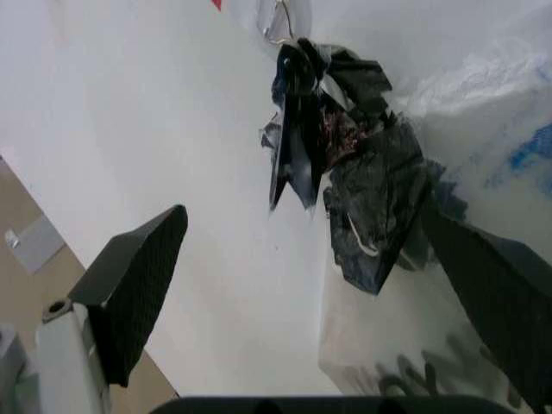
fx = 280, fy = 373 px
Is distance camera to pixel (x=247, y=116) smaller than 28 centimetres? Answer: Yes.
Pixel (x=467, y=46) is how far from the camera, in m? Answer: 0.130 metres.
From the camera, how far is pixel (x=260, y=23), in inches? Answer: 7.2 inches.
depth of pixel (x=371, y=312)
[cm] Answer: 20.0 centimetres.
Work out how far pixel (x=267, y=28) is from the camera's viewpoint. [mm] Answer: 180 millimetres.
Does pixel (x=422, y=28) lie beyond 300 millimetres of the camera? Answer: No.
